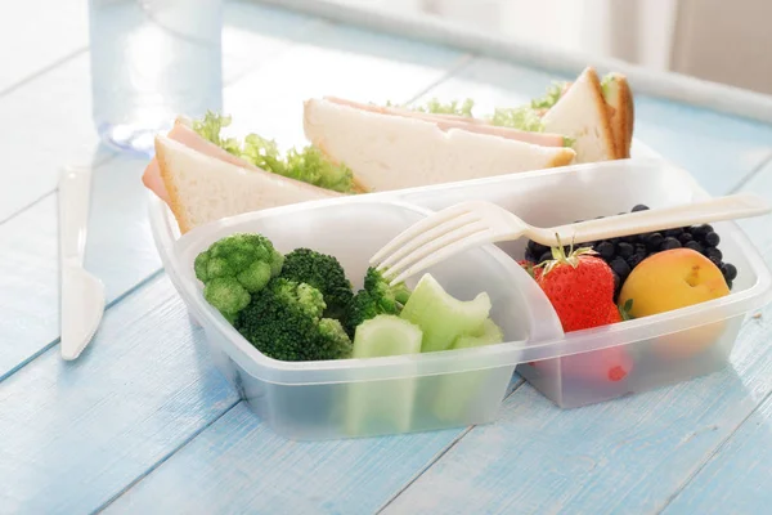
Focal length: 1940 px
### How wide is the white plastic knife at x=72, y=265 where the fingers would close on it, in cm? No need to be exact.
~2 centimeters

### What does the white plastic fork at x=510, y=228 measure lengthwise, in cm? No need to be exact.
~17 centimeters

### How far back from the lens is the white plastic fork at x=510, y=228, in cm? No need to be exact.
~83 centimeters

